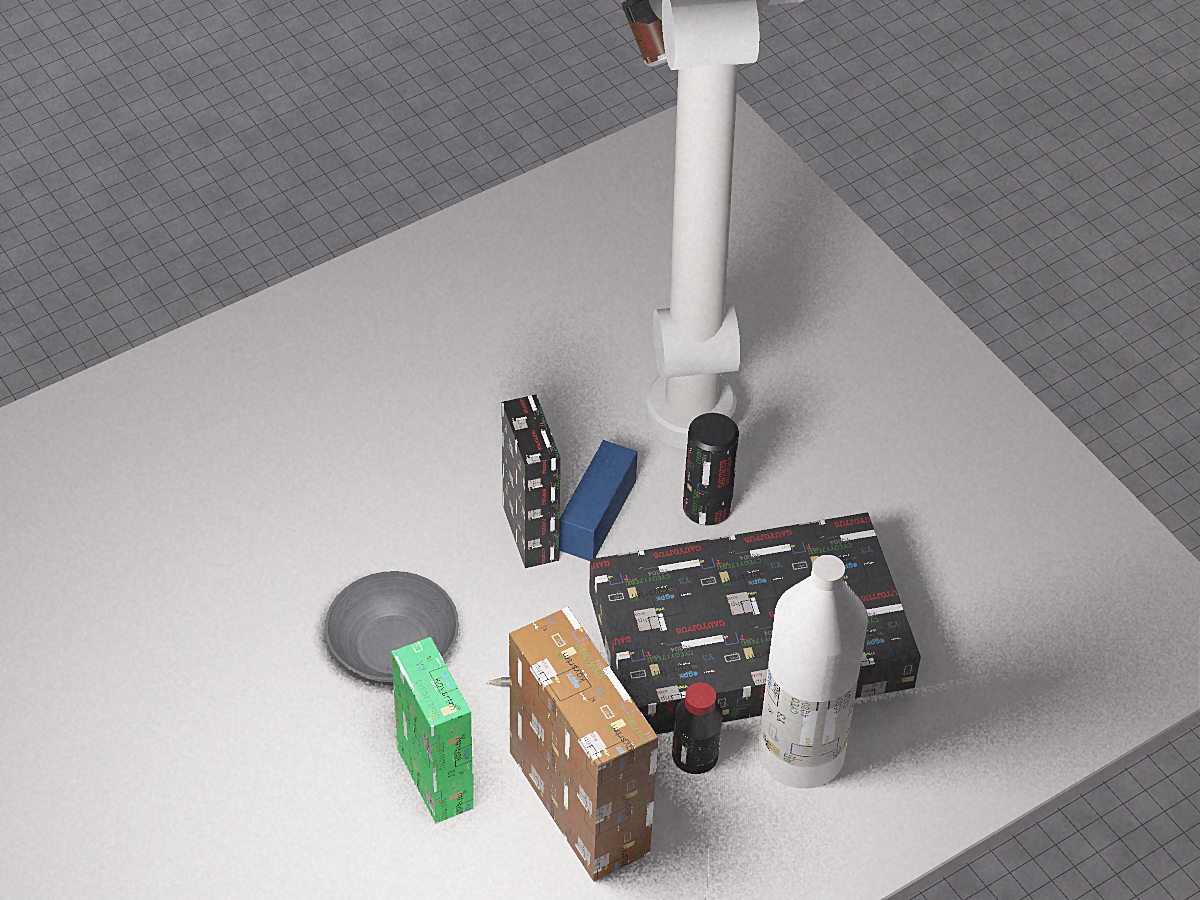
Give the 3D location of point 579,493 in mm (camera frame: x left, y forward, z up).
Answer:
(22, 2841, -46)

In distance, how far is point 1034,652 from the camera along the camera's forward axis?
9.156ft

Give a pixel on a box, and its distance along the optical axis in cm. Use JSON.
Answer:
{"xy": [530, 480], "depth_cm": 273.0}

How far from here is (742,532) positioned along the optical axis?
288.2 centimetres

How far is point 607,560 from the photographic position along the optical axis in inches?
109.52

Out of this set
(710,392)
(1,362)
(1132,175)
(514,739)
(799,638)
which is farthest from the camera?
(1132,175)

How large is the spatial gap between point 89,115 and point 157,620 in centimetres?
183.0

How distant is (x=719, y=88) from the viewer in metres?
2.609

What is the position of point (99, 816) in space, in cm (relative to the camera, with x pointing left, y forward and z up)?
(49.4, 264.1, -36.2)

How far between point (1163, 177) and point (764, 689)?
6.494ft

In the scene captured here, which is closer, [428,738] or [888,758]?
[428,738]

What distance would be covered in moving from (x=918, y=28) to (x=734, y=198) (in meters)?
1.519

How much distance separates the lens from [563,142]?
4.410 metres

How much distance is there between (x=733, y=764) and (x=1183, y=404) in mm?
1624

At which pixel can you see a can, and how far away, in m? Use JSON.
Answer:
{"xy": [710, 468], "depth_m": 2.806}

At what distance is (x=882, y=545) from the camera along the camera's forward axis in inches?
113.19

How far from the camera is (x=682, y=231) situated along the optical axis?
2.746 m

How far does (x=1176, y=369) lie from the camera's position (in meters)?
4.125

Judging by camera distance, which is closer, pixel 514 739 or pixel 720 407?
pixel 514 739
